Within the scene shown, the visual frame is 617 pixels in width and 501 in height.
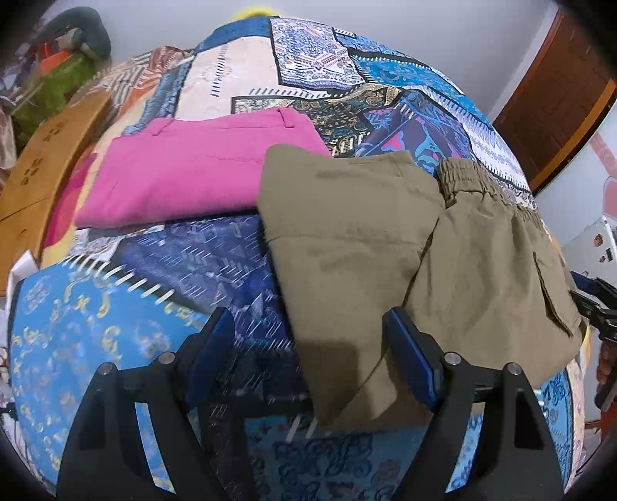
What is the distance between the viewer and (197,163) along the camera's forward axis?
18.4 centimetres

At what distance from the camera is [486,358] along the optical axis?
0.09 meters

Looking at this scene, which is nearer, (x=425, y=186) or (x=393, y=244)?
(x=393, y=244)

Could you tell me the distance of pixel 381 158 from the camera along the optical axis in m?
0.17

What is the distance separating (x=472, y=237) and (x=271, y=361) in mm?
142

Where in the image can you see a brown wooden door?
[558,89]

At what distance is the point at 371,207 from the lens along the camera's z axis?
13.1cm

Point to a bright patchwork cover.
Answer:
(316, 58)

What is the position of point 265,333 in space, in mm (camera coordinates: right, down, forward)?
(-23, 45, 118)

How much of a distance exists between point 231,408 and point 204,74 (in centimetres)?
46.0

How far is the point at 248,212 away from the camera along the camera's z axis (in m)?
0.18

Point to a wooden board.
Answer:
[42, 162]

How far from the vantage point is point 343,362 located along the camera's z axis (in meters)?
0.10

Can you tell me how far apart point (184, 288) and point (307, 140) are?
7.42 inches

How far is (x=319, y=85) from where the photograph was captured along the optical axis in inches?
13.57

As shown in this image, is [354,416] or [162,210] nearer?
[354,416]

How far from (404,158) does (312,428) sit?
0.657 ft

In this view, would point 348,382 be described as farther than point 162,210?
No

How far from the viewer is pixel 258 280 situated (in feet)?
0.45

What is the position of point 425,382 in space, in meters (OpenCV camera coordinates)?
(0.039, 0.046, 0.064)
